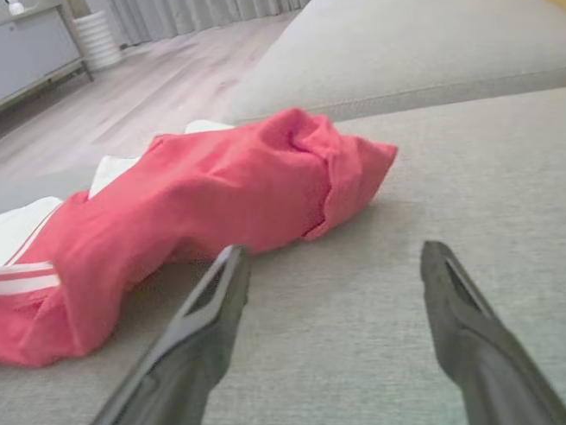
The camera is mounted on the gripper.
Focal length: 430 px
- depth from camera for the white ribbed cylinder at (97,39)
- Somewhere near 313.6 cm.
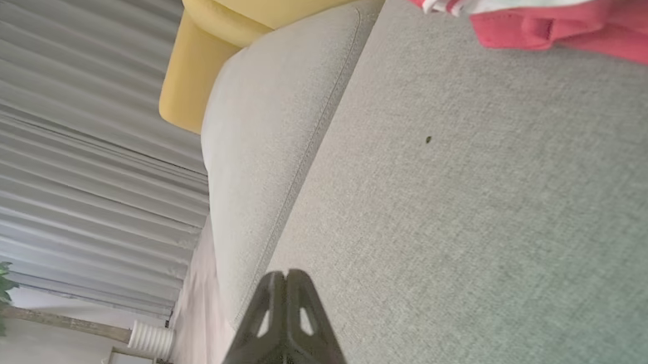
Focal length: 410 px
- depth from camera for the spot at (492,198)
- Somewhere near 17.4 cm.
